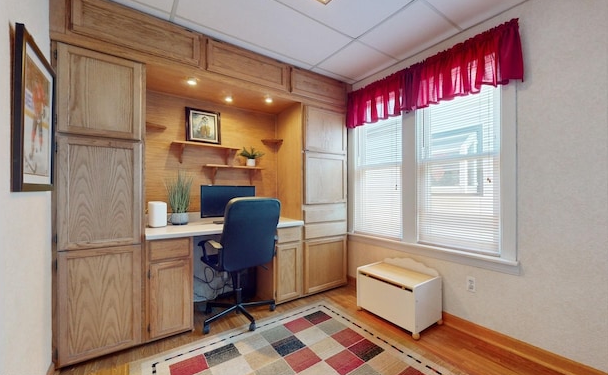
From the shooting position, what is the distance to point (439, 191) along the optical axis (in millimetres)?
2339

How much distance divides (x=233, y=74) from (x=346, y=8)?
1.11 meters

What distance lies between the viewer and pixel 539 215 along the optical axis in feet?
5.68

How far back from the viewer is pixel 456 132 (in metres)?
2.22

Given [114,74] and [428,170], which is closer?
[114,74]

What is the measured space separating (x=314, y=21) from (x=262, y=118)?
4.61 feet

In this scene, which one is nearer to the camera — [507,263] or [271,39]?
[507,263]

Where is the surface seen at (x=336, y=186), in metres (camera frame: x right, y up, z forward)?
(0.40, 0.01, 3.09)

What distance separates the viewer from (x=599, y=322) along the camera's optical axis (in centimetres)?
149

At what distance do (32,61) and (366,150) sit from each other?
9.03 ft

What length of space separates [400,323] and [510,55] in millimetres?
2216

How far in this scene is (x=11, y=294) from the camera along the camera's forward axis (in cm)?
108

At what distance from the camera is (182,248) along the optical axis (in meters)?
2.09

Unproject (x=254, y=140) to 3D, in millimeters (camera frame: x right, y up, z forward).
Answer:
(-606, 578, 3166)

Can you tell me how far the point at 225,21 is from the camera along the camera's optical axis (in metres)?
2.05

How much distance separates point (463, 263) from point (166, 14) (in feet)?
10.2

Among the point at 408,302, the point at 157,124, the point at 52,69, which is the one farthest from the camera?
the point at 157,124

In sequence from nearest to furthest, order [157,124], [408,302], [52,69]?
[52,69]
[408,302]
[157,124]

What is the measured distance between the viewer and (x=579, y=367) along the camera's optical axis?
1545 mm

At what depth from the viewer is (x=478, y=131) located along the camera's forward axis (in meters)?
2.08

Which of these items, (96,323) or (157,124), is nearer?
(96,323)

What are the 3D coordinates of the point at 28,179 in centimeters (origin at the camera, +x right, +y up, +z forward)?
(-131, 4, 124)

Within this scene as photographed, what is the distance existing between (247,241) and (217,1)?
1803 mm
